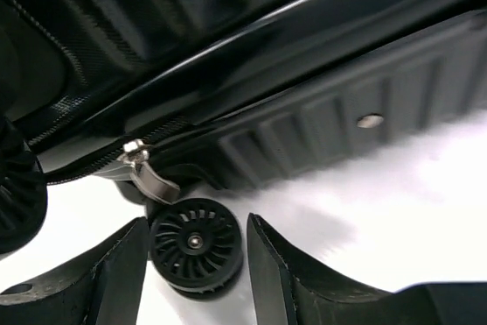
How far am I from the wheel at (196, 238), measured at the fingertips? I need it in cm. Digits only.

5.7

